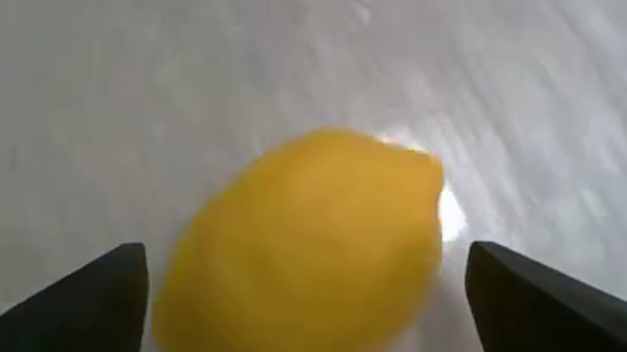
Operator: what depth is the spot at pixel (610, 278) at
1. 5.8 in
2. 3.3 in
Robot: 1. 5.8 in
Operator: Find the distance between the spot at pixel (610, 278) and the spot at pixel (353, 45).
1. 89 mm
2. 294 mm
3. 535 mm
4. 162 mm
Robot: 1. 89 mm
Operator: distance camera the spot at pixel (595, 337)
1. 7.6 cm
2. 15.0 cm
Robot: 1. 7.6 cm
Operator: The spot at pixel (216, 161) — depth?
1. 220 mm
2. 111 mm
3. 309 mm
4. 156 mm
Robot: 4. 156 mm
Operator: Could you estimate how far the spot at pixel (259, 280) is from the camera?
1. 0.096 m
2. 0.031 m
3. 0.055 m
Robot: 1. 0.096 m
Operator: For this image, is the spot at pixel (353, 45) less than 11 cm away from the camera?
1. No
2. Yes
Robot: 1. No
